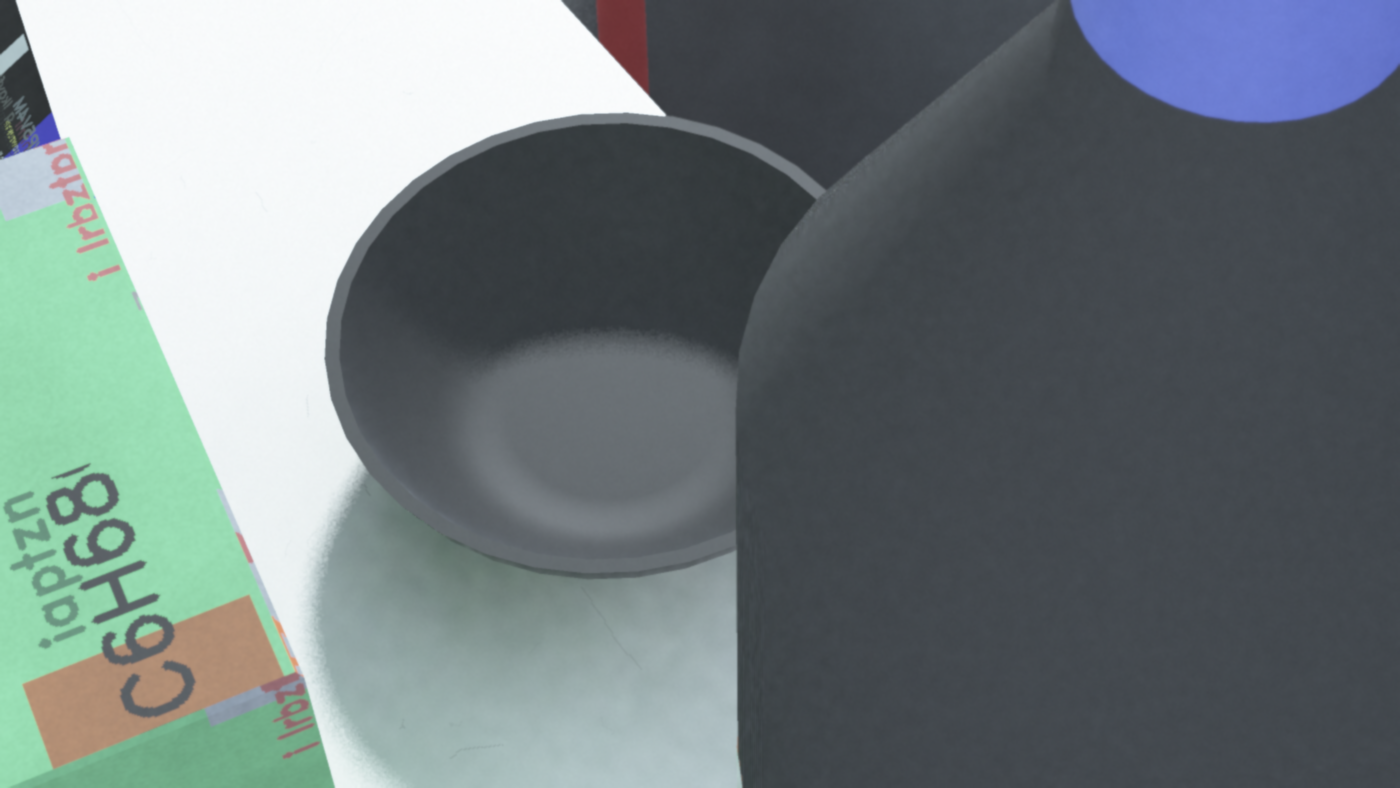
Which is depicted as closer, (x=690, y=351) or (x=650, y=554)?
(x=650, y=554)

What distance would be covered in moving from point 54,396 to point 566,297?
23.0 cm

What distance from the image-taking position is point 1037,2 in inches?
66.31

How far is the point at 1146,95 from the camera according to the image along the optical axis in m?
0.227

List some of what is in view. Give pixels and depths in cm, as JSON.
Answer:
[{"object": "bowl", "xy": [564, 339], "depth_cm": 57.2}]

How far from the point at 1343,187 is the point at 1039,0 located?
147.7cm

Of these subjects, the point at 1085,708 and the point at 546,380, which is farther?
the point at 546,380

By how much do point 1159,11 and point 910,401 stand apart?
5.3 centimetres

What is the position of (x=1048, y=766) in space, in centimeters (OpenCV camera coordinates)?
(3.4, 3.6, 26.4)

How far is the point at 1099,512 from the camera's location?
249 millimetres

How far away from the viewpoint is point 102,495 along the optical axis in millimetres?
347

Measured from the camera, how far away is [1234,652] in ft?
0.833

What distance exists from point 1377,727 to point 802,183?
1.017 feet

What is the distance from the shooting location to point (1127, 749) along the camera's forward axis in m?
0.260

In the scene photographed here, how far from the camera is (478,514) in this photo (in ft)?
1.769

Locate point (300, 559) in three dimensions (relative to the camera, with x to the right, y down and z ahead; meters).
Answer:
(-0.081, 0.033, 0.547)

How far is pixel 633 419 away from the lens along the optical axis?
0.560 metres

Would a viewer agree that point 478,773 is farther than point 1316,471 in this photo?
Yes
